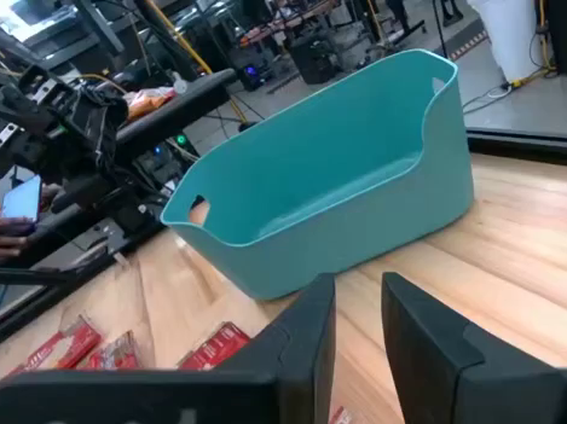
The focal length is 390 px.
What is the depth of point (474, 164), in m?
0.414
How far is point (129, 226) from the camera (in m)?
0.678
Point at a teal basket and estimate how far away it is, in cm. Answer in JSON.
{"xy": [342, 179], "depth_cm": 49.0}
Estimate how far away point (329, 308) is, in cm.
8.7
